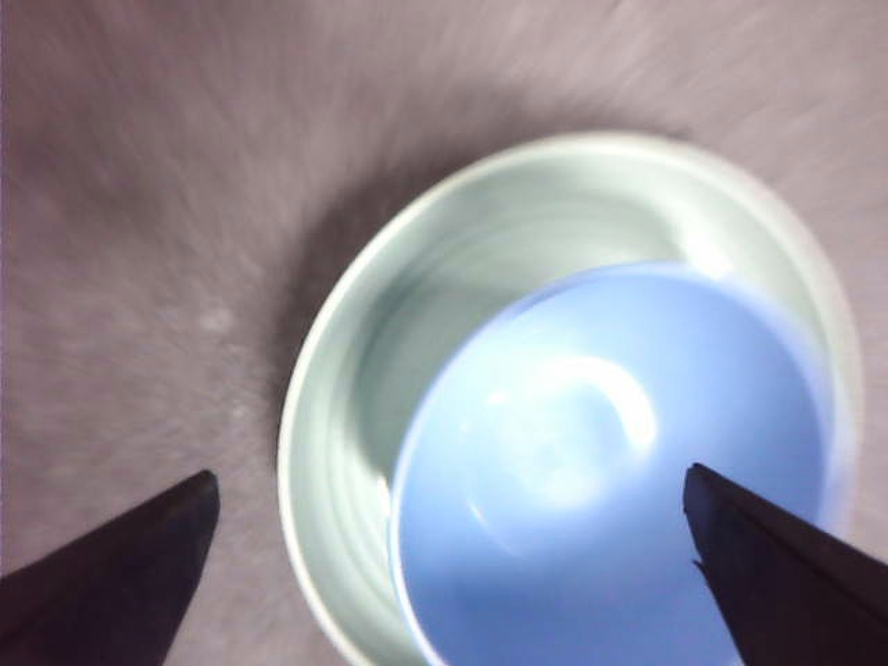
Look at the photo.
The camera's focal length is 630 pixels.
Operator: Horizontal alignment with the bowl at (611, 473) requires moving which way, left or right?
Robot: right
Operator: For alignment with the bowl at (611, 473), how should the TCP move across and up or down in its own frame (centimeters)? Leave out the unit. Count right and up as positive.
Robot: (5.7, -5.9)
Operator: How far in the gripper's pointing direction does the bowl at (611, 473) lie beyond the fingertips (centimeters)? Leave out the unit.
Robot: 9.5
